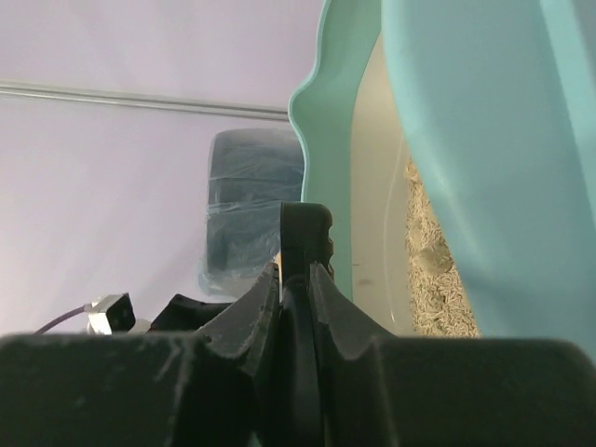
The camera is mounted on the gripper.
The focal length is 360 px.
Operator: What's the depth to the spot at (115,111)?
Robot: roughly 96.4 cm
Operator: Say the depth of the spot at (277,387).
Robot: roughly 9.0 cm
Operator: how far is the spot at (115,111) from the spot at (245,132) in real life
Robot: roughly 62.4 cm
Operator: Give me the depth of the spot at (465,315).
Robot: roughly 32.3 cm
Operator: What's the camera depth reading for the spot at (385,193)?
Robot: roughly 47.3 cm
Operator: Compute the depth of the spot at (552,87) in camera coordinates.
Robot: roughly 15.4 cm
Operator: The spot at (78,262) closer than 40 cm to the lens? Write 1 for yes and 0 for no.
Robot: 0
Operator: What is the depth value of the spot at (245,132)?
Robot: roughly 52.9 cm
